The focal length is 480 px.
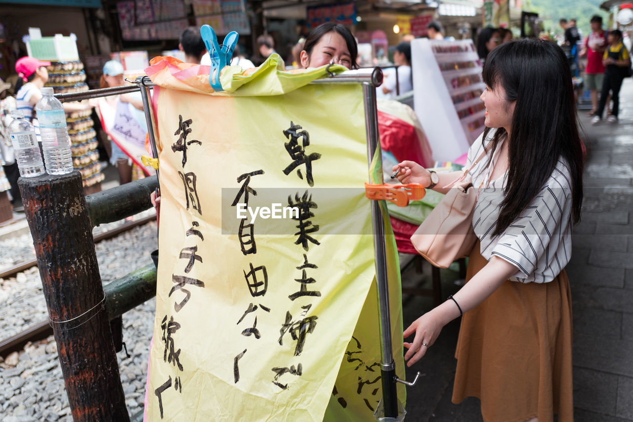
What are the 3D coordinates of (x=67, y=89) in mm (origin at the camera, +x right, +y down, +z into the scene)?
(-3754, -1830, 7148)

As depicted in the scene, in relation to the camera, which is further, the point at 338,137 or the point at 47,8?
the point at 47,8

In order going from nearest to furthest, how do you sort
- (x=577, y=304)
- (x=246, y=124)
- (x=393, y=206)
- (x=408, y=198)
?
1. (x=408, y=198)
2. (x=246, y=124)
3. (x=393, y=206)
4. (x=577, y=304)

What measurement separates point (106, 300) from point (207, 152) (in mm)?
965

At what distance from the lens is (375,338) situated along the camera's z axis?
162 cm

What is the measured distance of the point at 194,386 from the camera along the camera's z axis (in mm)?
1652

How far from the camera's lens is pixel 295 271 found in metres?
1.51

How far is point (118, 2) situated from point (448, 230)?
9.37 metres

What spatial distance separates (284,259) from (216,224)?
0.30 metres

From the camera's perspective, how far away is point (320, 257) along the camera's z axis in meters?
1.47

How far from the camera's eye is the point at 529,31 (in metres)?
9.86

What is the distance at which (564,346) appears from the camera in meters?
1.83

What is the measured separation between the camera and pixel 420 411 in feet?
8.73

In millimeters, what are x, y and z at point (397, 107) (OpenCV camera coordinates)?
(644, -819, 3764)

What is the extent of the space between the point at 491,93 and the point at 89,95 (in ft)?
5.27

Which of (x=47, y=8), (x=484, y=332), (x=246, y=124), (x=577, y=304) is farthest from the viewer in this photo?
(x=47, y=8)

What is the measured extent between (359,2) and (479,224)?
44.8 ft

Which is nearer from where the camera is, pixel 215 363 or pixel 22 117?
pixel 215 363

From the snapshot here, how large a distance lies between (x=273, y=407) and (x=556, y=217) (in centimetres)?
111

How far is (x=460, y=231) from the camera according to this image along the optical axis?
1804 millimetres

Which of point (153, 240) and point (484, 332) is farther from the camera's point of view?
point (153, 240)

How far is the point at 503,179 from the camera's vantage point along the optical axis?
1720 mm

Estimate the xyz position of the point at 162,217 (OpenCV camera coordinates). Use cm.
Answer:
(-62, 3, 192)
